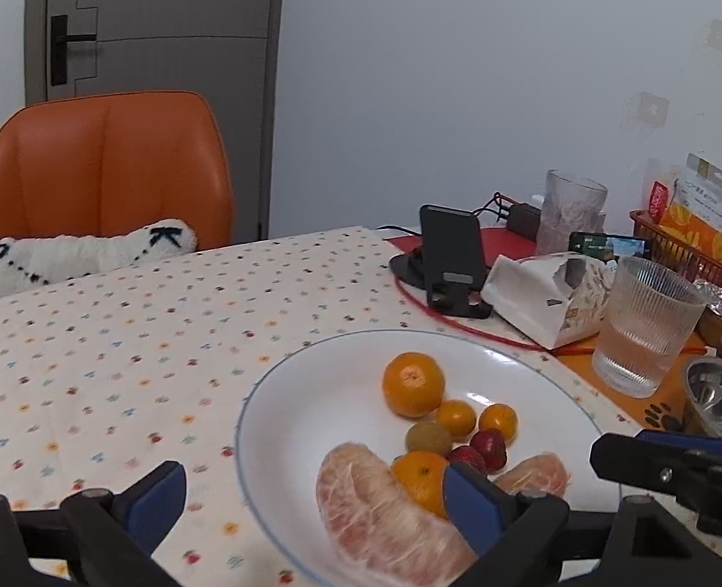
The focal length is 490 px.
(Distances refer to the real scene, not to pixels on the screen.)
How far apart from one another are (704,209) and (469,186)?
554 mm

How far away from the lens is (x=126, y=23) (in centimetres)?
125.3

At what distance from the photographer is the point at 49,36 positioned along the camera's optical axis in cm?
111.5

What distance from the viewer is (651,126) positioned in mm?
690

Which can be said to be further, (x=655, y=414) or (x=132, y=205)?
(x=132, y=205)

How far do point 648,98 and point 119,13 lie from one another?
146.5 cm

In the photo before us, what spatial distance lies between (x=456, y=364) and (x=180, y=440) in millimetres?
181

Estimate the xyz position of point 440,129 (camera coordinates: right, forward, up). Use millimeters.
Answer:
(191, 1103, 394)

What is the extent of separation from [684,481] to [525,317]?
280 mm

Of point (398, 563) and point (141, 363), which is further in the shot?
point (141, 363)

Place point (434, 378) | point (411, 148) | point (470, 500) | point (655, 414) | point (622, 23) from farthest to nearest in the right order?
point (411, 148)
point (622, 23)
point (655, 414)
point (434, 378)
point (470, 500)

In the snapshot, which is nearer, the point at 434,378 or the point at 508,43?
the point at 434,378

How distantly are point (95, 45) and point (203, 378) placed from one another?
1448 millimetres

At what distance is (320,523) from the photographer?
0.699ft

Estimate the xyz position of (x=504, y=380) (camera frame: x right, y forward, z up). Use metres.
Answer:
(0.094, 0.304, -0.055)

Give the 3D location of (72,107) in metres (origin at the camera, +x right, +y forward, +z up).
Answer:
(-0.469, 0.666, 0.329)

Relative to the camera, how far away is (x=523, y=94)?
896 millimetres

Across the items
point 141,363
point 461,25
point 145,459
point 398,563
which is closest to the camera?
point 398,563

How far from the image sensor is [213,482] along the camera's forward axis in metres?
0.235

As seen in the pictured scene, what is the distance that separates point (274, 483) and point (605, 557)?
17.5cm

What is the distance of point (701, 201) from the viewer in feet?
1.987

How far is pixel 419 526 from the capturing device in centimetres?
18.5

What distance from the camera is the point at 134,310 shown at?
381mm
